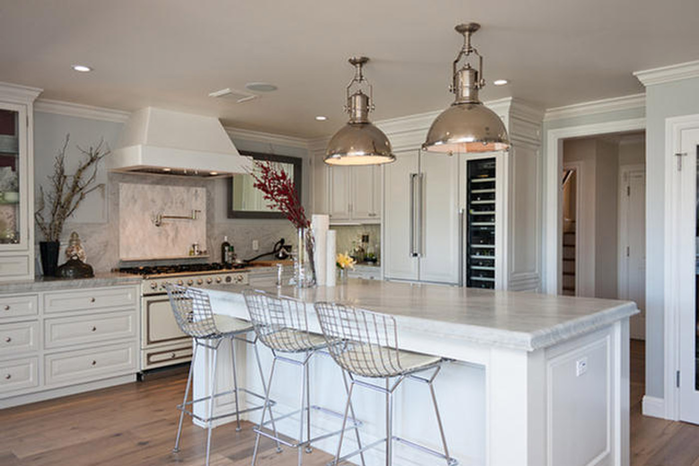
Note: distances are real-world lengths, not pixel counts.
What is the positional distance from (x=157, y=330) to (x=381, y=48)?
315cm

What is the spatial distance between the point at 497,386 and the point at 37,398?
3749 millimetres

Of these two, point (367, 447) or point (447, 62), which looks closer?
point (367, 447)

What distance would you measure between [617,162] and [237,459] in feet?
18.7

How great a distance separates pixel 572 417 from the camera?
96.6 inches

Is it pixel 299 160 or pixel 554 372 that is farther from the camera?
pixel 299 160

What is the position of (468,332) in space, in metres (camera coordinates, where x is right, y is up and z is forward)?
(0.48, -0.40, 2.24)

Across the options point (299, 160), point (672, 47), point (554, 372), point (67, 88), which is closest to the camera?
point (554, 372)

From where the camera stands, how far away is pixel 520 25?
9.84 feet

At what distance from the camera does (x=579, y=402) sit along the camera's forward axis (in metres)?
2.51

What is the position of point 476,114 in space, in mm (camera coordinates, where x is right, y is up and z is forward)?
(648, 604, 2832)

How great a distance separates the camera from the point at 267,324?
3043 mm

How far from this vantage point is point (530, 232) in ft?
16.6

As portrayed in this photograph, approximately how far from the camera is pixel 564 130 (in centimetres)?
503

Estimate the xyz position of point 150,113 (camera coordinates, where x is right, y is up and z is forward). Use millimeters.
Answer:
(-1790, 1072, 5000)

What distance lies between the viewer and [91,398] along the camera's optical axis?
14.4 feet

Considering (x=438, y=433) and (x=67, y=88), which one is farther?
(x=67, y=88)

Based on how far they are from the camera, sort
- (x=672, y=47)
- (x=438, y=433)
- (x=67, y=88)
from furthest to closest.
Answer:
(x=67, y=88) → (x=672, y=47) → (x=438, y=433)

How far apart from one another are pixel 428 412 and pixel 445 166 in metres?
2.88

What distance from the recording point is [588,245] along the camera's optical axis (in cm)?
650

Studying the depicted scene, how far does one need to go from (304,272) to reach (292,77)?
1.45m

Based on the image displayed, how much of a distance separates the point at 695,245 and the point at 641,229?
115 inches

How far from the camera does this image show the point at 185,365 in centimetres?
517
